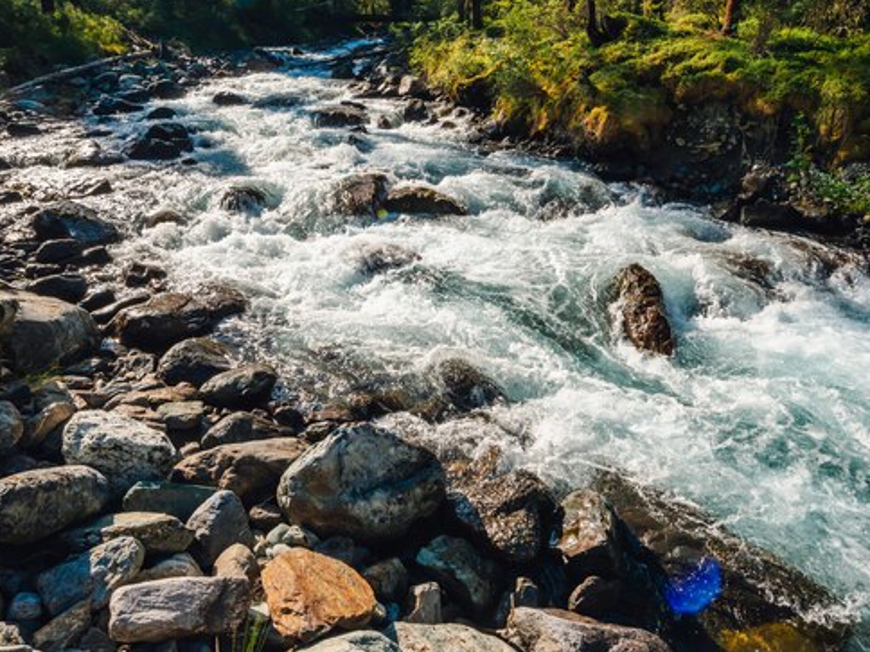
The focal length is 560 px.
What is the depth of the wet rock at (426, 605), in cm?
409.4
